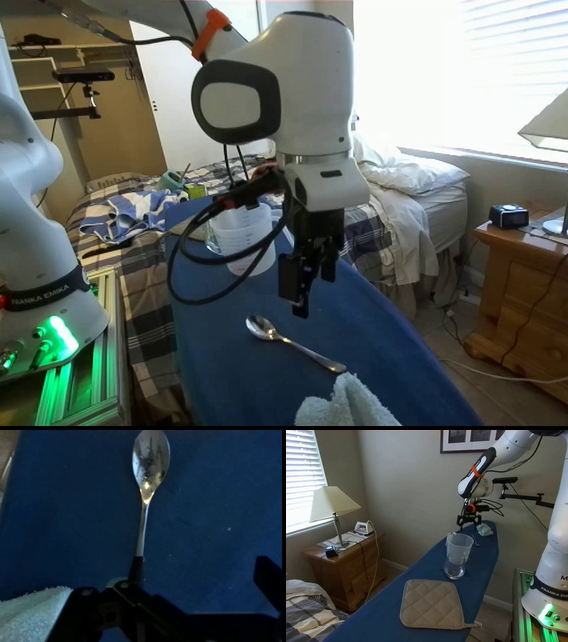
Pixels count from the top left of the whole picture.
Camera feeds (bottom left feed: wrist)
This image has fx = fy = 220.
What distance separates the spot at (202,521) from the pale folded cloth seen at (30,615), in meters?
Straight line: 0.184 meters.

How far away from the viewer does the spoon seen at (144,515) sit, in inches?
Close to 8.3 inches.

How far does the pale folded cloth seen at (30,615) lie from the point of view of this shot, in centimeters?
Maybe 21.0 centimeters.

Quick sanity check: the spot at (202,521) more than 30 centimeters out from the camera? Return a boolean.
false

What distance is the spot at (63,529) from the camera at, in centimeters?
Its depth is about 22.6 centimeters.

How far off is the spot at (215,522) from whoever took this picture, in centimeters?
About 20.7 centimeters from the camera.

